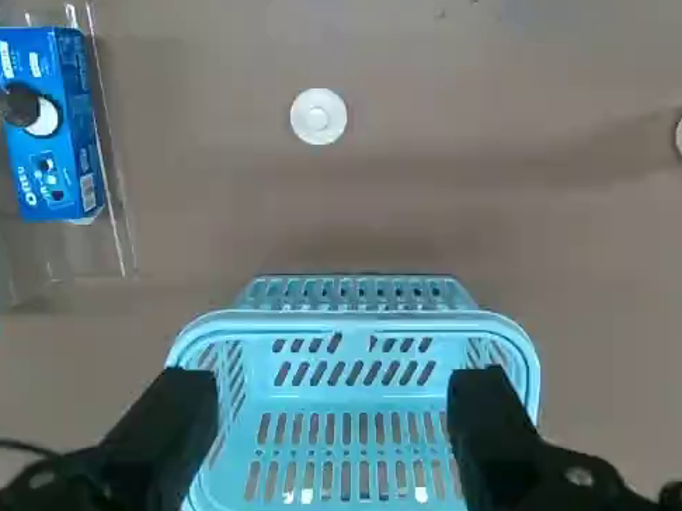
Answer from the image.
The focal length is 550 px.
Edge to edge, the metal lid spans 6.0 cm.
